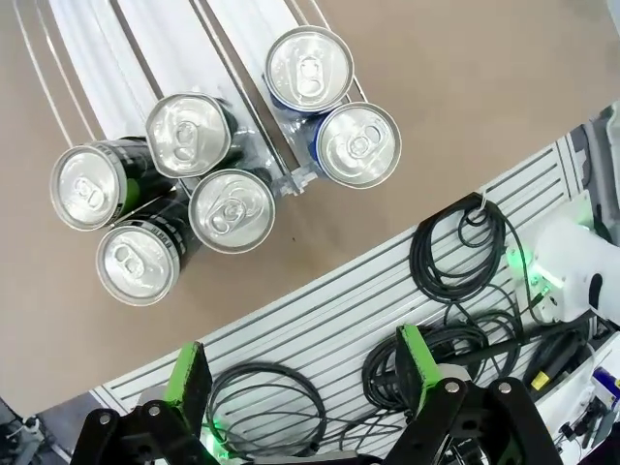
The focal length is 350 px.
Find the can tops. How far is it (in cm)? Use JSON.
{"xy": [232, 208], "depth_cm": 20.2}
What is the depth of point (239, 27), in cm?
28.6
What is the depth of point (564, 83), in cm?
33.3
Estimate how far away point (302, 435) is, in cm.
62.2
